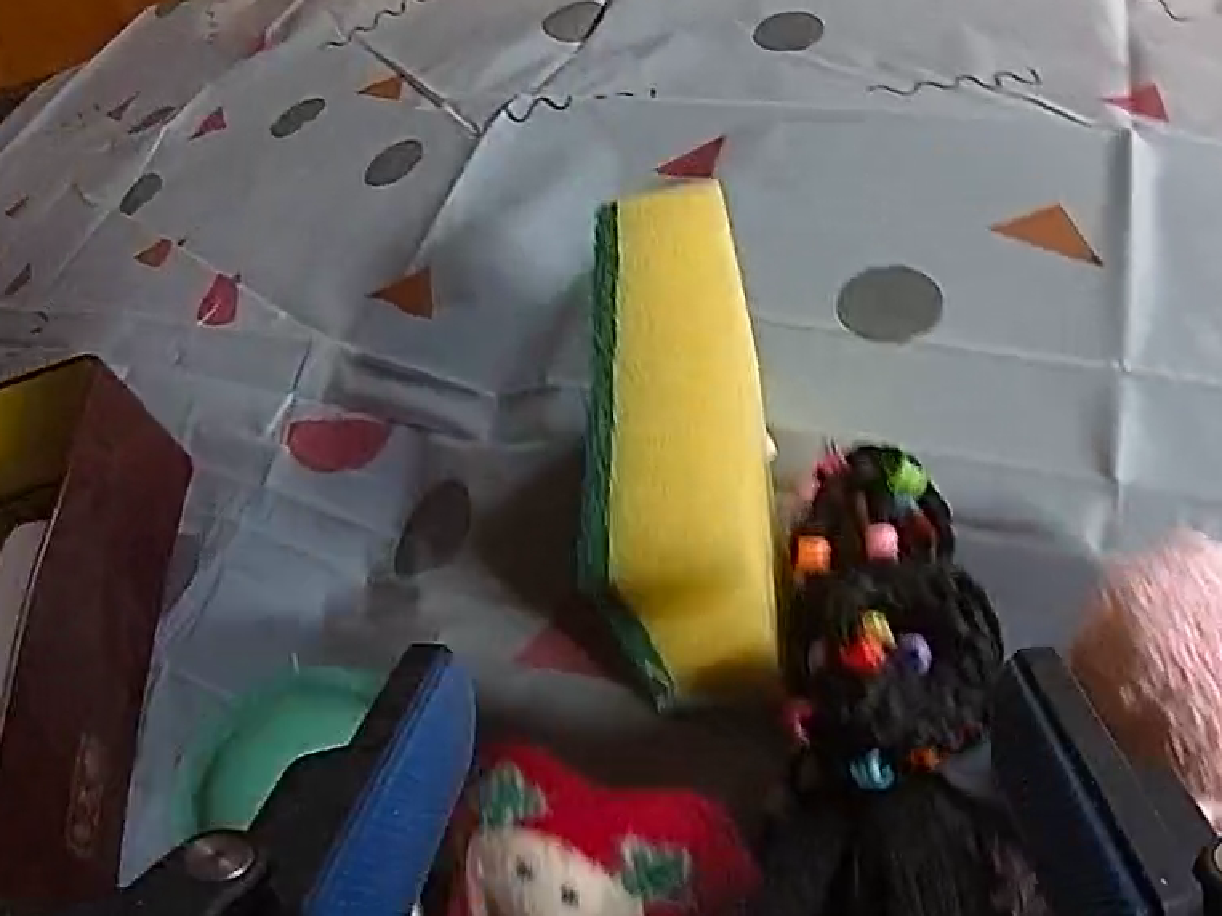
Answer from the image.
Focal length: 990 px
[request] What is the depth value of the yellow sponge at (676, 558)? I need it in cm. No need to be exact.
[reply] Somewhere near 17 cm.
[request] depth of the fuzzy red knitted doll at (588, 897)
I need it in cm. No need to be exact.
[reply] Estimated at 16 cm.
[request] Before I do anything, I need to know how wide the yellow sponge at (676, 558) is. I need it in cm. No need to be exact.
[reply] roughly 3 cm
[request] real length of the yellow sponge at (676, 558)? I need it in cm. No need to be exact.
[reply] Around 11 cm, longest side.
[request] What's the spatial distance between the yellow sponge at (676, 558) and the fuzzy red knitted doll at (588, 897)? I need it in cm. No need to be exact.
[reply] Roughly 6 cm.
